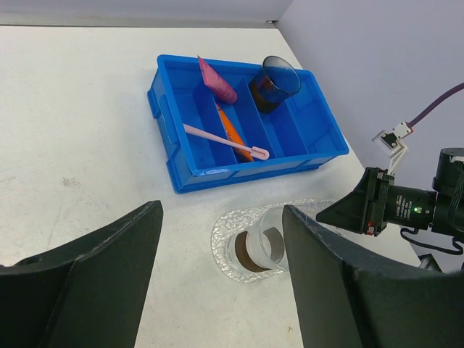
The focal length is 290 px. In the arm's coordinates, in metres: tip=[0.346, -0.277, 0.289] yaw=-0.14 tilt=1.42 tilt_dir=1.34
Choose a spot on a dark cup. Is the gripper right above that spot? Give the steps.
Dark cup: pixel (276, 83)
Going straight down, the gripper lands at: (123, 281)
Gap right in the picture ≈ 0.182 m
Gap up in the picture ≈ 0.342 m
Picture right, in the arm's axes = (cos(yaw), sin(yaw)) = (cos(-0.14), sin(-0.14)) = (0.990, -0.140)
Picture up, in the arm's axes = (-sin(yaw), cos(yaw)) = (0.140, 0.990)
Move = gap right × picture right + gap up × picture up = 0.182 × (0.990, -0.140) + 0.342 × (0.140, 0.990) = (0.228, 0.313) m
Goal = tip + move = (0.346, -0.277) + (0.228, 0.313) = (0.574, 0.036) m
Length of the move = √(0.228² + 0.313²) = 0.387 m
Lined up (within 0.02 m)? 0.387 ≥ 0.02, so no
